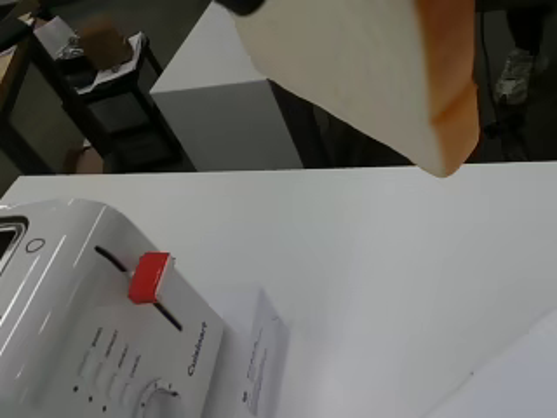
<question>how much behind point x=364, y=340 is point x=392, y=194
Give it in m.</question>
<answer>0.104 m behind.</answer>
<question>Relative to the camera, is the toaster at x=105, y=347 farther off than point x=502, y=183?</question>
<answer>nope</answer>
<question>what depth is point x=244, y=277 at
Give it in m.</question>
<answer>Point x=244, y=277 sits about 0.566 m away.</answer>
